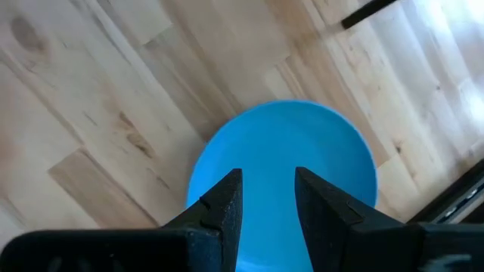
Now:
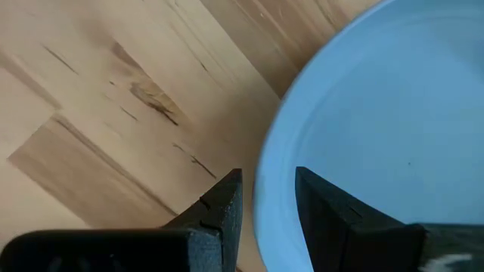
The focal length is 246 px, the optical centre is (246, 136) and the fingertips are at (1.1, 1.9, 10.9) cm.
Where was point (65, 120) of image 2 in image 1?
[86, 151]
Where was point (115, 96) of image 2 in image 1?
[117, 140]
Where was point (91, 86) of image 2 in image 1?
[104, 134]
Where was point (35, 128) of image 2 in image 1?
[67, 154]
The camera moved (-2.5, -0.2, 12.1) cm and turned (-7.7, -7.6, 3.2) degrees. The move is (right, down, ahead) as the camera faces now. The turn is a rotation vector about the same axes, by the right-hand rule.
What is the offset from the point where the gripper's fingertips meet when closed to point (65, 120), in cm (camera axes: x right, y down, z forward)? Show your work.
Match in image 1: (86, 151)
Lens distortion: small
With the camera's turn undone = (86, 151) rotated by (7.7, 7.6, -3.2) degrees = (129, 125)
Parallax in x = 129 - 65 = 64 px
Pixels from centre = 129 - 246 = -117 px
Depth = (focal length × move right - pixels from centre × move ahead) / parallax = (246 × (-2.5) - (-117) × 12.1) / 64 = (-615 - (-1415.7)) / 64 = 800.7 / 64 = 12.5 cm
Right of the camera = (x - centre x) × depth / focal length = (65 - 246) × 12.5 / 246 = -9.2 cm
Down from the camera = (y - centre y) × depth / focal length = (120 - 136) × 12.5 / 246 = -0.8 cm
Offset = (right, down, depth) - fingertips = (-9.2, -0.8, 12.5) - (1.1, 1.9, 10.9) = (-10.3, -2.7, 1.6) cm
Is that point where the fingertips would close? no
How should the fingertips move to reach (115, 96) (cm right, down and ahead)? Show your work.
Match in image 1: (117, 140)
Lens distortion: small
With the camera's turn undone = (117, 140) rotated by (7.7, 7.6, -3.2) degrees = (155, 113)
Parallax in x = 155 - 115 = 40 px
Pixels from centre = 155 - 246 = -91 px
Depth = (focal length × move right - pixels from centre × move ahead) / parallax = (246 × (-2.5) - (-91) × 12.1) / 40 = (-615 - (-1101.1)) / 40 = 486.1 / 40 = 12.2 cm
Right of the camera = (x - centre x) × depth / focal length = (115 - 246) × 12.2 / 246 = -6.5 cm
Down from the camera = (y - centre y) × depth / focal length = (96 - 136) × 12.2 / 246 = -2.0 cm
Offset = (right, down, depth) - fingertips = (-6.5, -2.0, 12.2) - (1.1, 1.9, 10.9) = (-7.6, -3.9, 1.3) cm
Is that point where the fingertips would close? no
